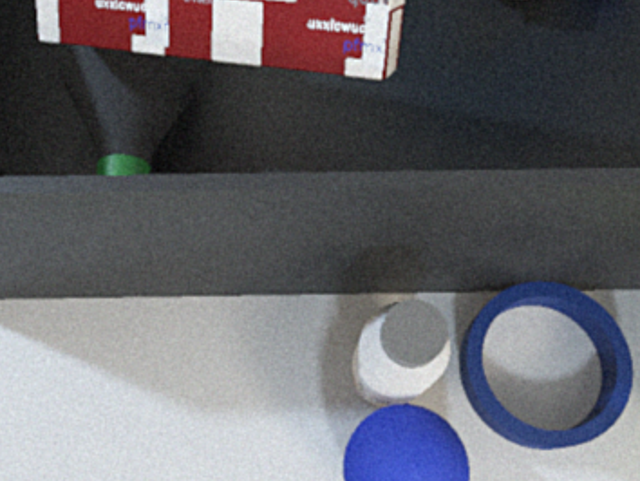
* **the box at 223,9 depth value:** 0.352 m
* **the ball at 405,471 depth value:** 0.367 m
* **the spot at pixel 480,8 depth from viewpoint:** 0.529 m
